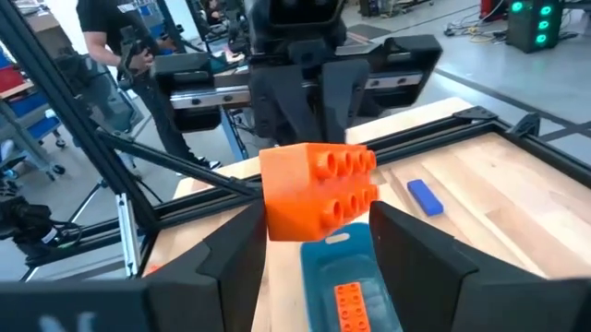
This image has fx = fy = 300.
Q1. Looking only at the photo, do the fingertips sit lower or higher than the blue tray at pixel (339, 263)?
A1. higher

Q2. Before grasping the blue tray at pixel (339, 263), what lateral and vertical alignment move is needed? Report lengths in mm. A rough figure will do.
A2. right 52 and down 224

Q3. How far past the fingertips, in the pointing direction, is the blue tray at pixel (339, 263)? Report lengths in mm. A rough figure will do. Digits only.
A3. 245

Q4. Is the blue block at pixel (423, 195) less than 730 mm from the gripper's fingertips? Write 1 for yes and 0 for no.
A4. 1

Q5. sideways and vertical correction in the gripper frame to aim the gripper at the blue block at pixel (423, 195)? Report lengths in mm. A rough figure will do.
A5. right 196 and down 161

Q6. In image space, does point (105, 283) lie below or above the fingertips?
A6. below

